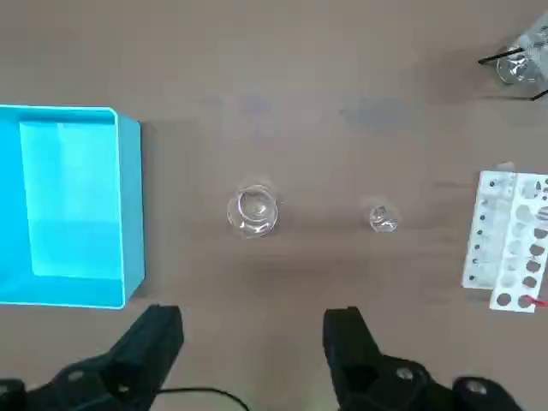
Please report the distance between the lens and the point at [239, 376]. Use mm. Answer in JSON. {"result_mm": 672}
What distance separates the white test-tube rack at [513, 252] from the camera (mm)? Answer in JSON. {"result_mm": 515}
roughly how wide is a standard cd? a standard cd is about 12 cm across.
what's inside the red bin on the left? the bin on the left is actually bright blue, and it looks empty.
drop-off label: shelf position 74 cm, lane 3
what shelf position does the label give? the label gives a shelf position of 74 cm.
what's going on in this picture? a robot's black gripper fingers are over a brownish surface with a blue bin, some clear glass-like containers and a white rack with holes.
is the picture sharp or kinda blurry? it's a bit soft, but the main objects are still easy to make out.
